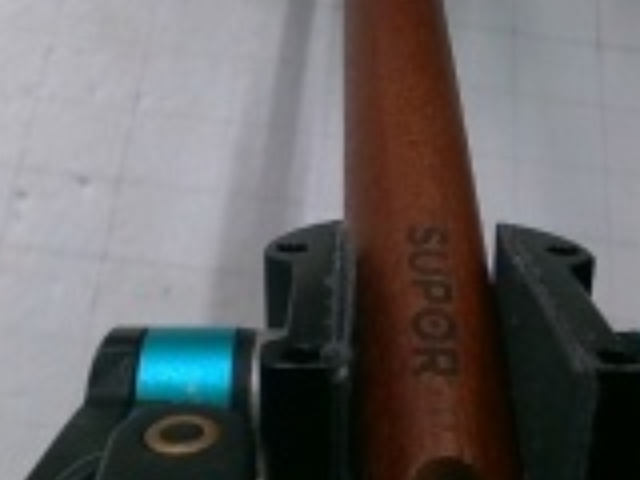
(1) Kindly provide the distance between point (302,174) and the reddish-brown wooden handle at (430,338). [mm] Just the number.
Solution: 129
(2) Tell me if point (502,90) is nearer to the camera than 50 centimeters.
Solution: yes
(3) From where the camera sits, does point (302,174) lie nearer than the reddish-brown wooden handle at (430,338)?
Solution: no
